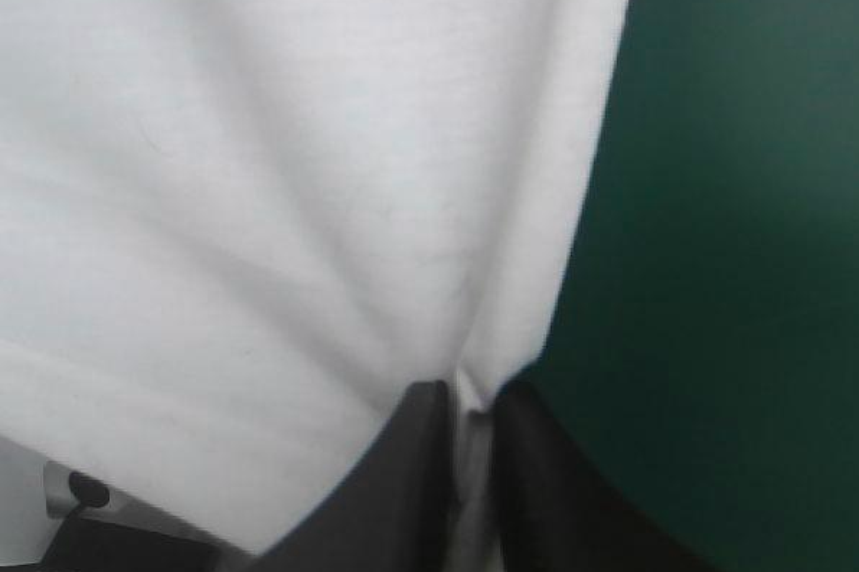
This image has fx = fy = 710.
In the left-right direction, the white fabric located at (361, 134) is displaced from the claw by 2 cm to the left.
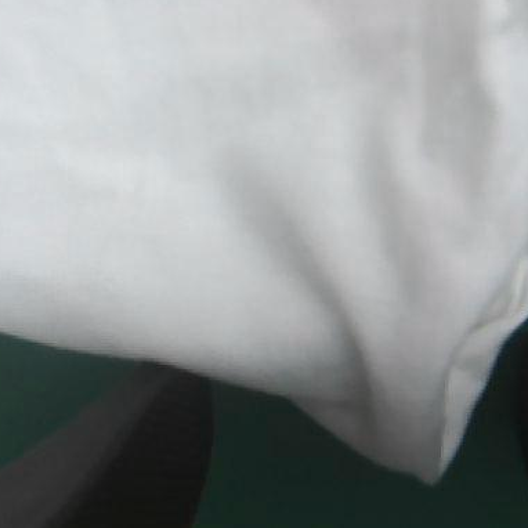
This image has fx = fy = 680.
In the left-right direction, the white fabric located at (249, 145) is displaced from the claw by 2 cm to the left.
